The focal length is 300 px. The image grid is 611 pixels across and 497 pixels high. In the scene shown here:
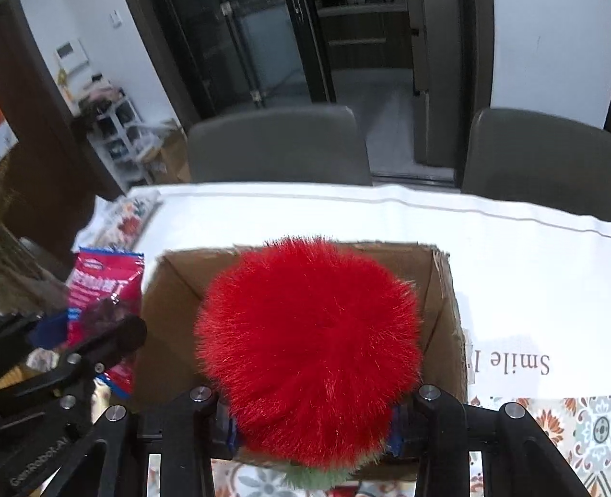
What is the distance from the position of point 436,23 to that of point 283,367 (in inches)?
56.75

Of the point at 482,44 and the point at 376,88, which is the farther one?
the point at 376,88

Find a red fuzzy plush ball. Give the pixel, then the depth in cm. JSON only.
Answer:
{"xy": [309, 347], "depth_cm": 7.9}

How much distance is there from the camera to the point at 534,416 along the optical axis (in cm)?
20.1

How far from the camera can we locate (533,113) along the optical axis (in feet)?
1.158

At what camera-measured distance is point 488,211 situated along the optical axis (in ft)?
1.251

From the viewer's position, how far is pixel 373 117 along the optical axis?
6.911 ft

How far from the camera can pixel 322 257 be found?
3.69 inches

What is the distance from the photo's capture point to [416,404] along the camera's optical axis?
0.074 metres

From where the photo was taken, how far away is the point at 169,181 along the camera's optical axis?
1.634m

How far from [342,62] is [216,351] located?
3.328 metres

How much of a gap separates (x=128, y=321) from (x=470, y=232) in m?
0.405

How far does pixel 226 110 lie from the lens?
1531 mm

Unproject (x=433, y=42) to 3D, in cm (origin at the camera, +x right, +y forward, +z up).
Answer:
(56.5, 100.0, 93.0)

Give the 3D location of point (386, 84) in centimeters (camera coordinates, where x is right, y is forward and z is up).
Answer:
(78.4, 251.3, 161.5)

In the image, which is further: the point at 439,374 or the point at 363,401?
the point at 439,374

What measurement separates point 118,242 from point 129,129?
4.491 feet

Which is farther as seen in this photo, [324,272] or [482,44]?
[482,44]
